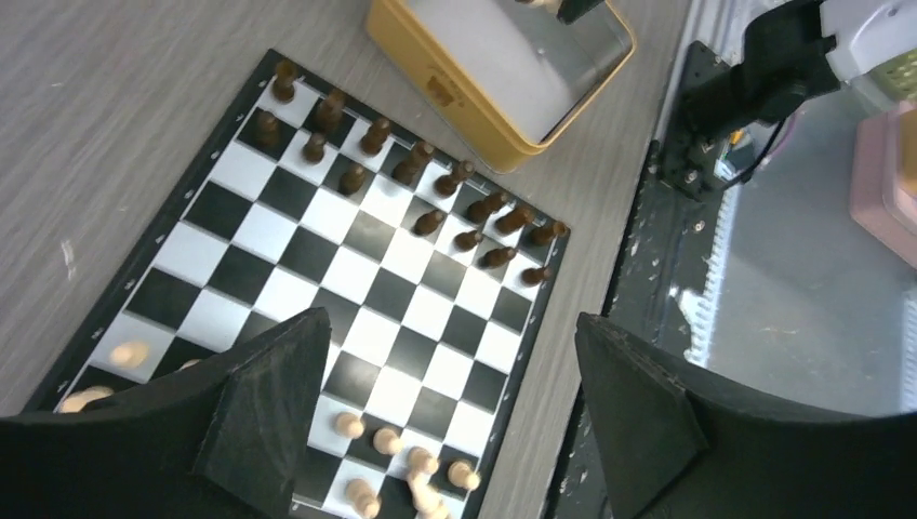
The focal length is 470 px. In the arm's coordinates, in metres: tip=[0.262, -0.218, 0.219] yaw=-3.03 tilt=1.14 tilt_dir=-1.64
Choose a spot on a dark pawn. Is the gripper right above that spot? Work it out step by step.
Dark pawn: at (314, 150)
Where the gripper would land: (352, 347)
Gap right in the image ≈ -0.037 m
Gap up in the image ≈ 0.131 m
Image right, in the arm's axes = (cos(yaw), sin(yaw)) = (cos(-3.03), sin(-3.03)) = (-0.994, -0.111)
Image up, in the arm's axes = (-sin(yaw), cos(yaw)) = (0.111, -0.994)
Move = gap right · image right + gap up · image up = -0.037 · (-0.994, -0.111) + 0.131 · (0.111, -0.994) = (0.051, -0.126) m
Target = tip + move = (0.262, -0.218) + (0.051, -0.126) = (0.313, -0.344) m
Distance to move = √(0.051² + (-0.126)²) = 0.136 m
Lined up (within 0.02 m)? 0.136 ≥ 0.02, so no
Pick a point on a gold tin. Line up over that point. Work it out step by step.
Gold tin: at (510, 70)
Where the gripper would land: (352, 347)
Gap right in the image ≈ 0.135 m
Gap up in the image ≈ 0.259 m
Image right, in the arm's axes = (cos(yaw), sin(yaw)) = (cos(-3.03), sin(-3.03)) = (-0.994, -0.111)
Image up, in the arm's axes = (-sin(yaw), cos(yaw)) = (0.111, -0.994)
Move = gap right · image right + gap up · image up = 0.135 · (-0.994, -0.111) + 0.259 · (0.111, -0.994) = (-0.105, -0.272) m
Target = tip + move = (0.262, -0.218) + (-0.105, -0.272) = (0.157, -0.490) m
Distance to move = √((-0.105)² + (-0.272)²) = 0.292 m
Lined up before moving (within 0.02 m)? 0.292 ≥ 0.02, so no
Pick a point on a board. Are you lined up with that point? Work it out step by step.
Board: at (262, 248)
Where the gripper would land: (352, 347)
Gap right in the image ≈ -0.063 m
Gap up in the image ≈ 0.063 m
Image right, in the arm's axes = (cos(yaw), sin(yaw)) = (cos(-3.03), sin(-3.03)) = (-0.994, -0.111)
Image up, in the arm's axes = (-sin(yaw), cos(yaw)) = (0.111, -0.994)
Move = gap right · image right + gap up · image up = -0.063 · (-0.994, -0.111) + 0.063 · (0.111, -0.994) = (0.070, -0.056) m
Target = tip + move = (0.262, -0.218) + (0.070, -0.056) = (0.332, -0.274) m
Distance to move = √(0.070² + (-0.056)²) = 0.090 m
Lined up (within 0.02 m)? 0.090 ≥ 0.02, so no
